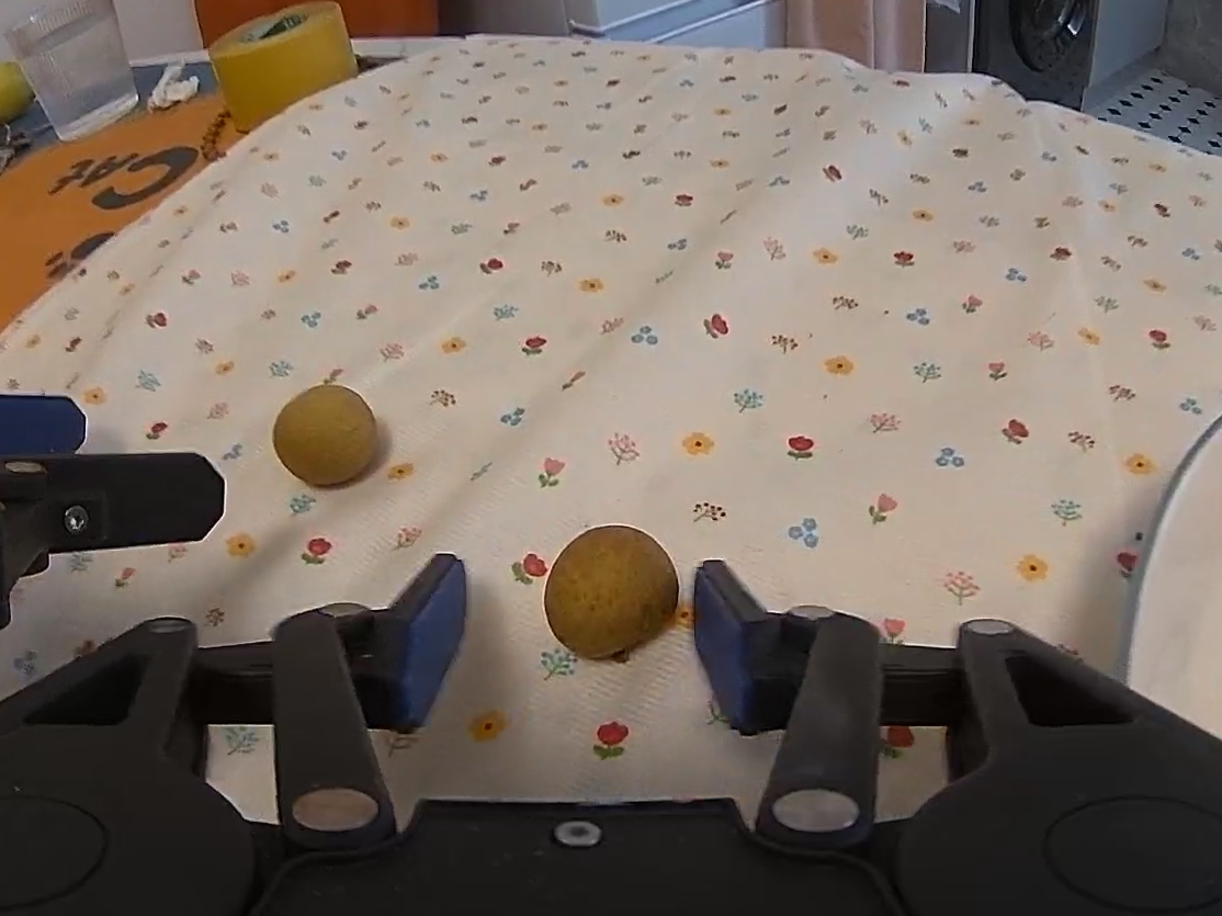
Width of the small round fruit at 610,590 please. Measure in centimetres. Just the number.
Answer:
2.8
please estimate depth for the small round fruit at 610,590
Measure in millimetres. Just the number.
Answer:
156
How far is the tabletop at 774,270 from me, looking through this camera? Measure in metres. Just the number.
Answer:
0.242
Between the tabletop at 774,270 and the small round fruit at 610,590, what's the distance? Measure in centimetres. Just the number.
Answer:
12.5
